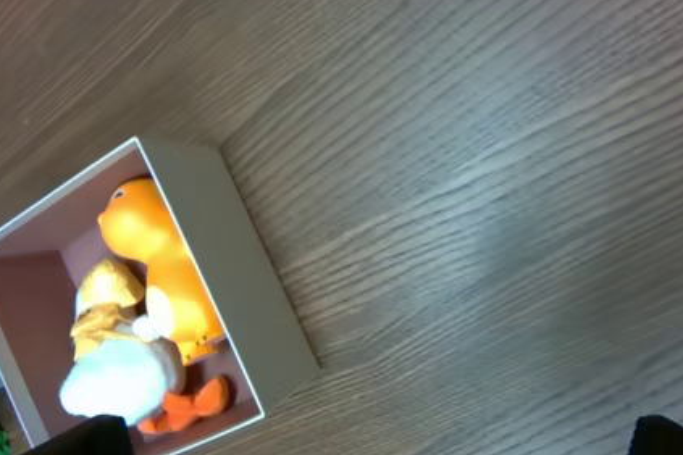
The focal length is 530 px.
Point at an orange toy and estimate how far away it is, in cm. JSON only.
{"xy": [138, 225], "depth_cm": 36.2}
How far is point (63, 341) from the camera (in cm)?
42.8
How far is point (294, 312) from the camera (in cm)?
40.4
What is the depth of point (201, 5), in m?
0.402
